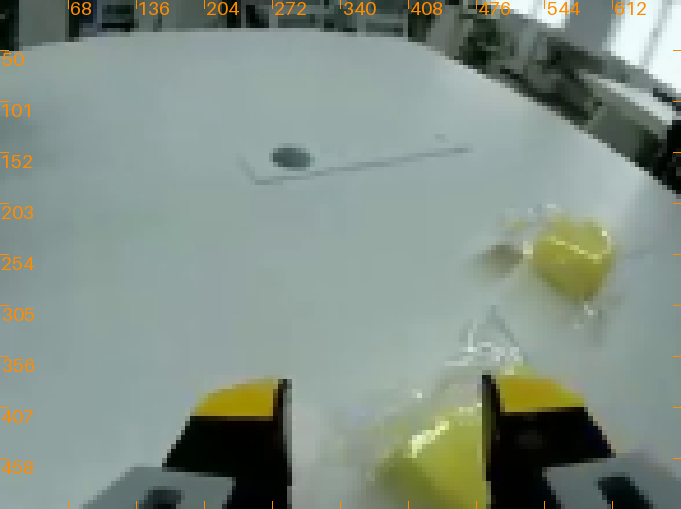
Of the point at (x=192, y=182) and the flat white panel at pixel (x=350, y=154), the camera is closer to the point at (x=192, y=182).
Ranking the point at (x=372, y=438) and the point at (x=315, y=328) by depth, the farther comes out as the point at (x=315, y=328).
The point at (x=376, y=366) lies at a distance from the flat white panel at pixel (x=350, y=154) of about twenty-six centimetres.
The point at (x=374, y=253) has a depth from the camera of thirty-one centimetres.
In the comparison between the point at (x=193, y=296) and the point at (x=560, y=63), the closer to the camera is the point at (x=193, y=296).
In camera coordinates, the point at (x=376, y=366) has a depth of twenty-three centimetres.
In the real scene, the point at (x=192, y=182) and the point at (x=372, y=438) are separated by twenty-five centimetres, point to point.
